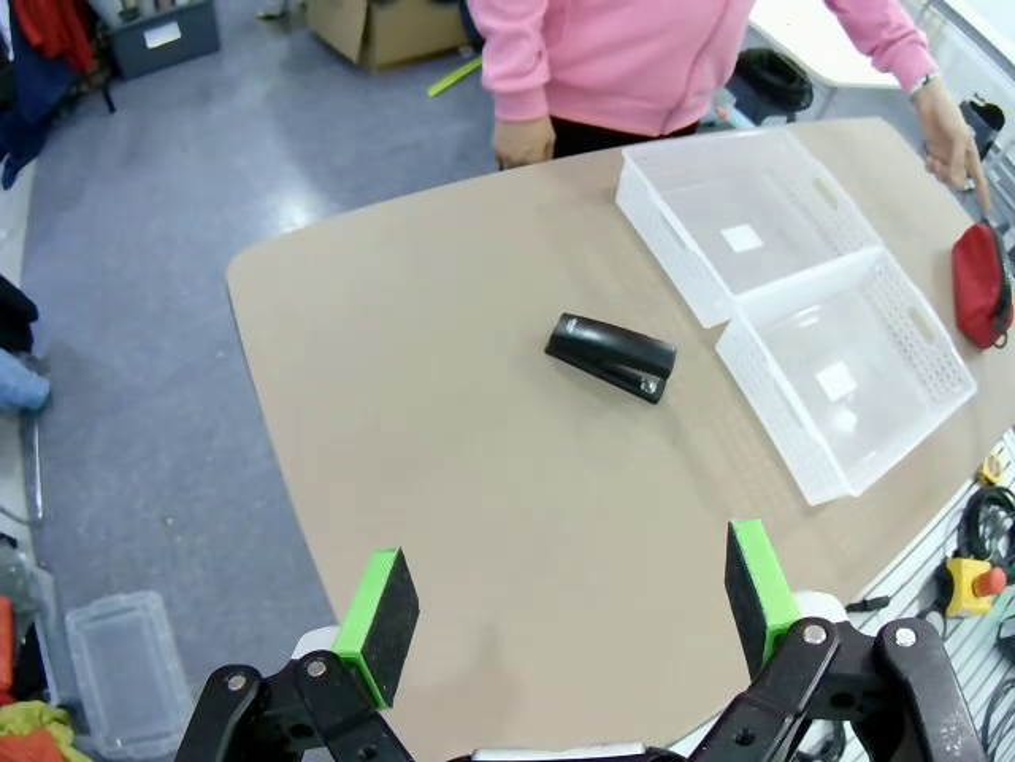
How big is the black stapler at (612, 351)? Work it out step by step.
Real size: about 11.2 cm
Edge pixels: (556, 327), (669, 377)
Size in pixels = sqrt((669 - 556)^2 + (377 - 327)^2) = 124 px
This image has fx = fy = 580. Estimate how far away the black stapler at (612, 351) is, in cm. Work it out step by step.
Distance = focal length * real size / size in pixels = 580 * 11.2 / 124 = 52.4 cm
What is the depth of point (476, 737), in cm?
39.1
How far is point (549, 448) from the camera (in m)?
0.51
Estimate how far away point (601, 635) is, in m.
0.44
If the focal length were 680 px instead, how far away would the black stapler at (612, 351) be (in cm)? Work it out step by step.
Distance = focal length * real size / size in pixels = 680 * 11.2 / 124 = 61.4 cm
